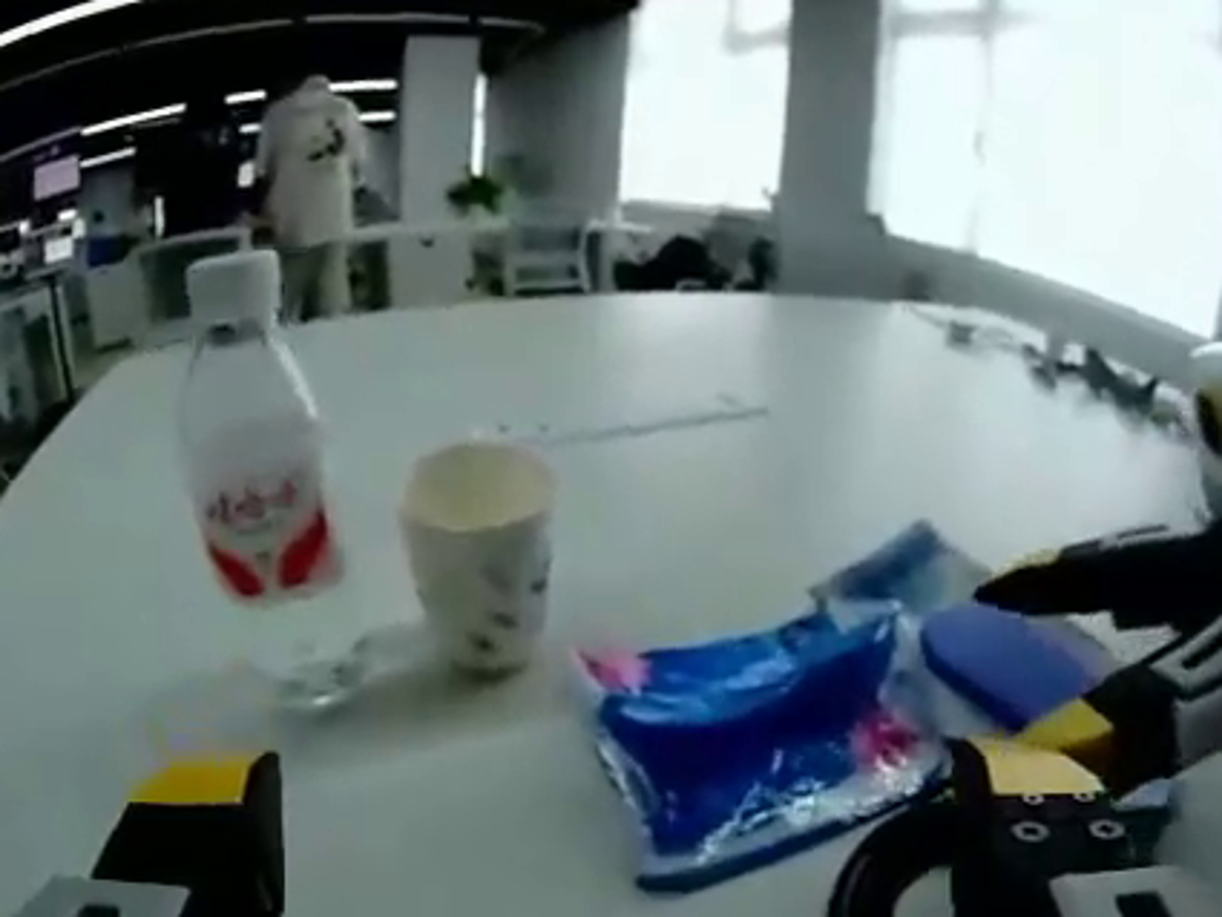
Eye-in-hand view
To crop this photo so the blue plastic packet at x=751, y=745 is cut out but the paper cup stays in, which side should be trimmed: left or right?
right
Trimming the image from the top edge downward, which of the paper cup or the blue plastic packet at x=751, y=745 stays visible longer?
the blue plastic packet
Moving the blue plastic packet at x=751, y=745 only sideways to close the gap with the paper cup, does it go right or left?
left
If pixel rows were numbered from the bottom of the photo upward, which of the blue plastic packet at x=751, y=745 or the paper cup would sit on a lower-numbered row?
the blue plastic packet
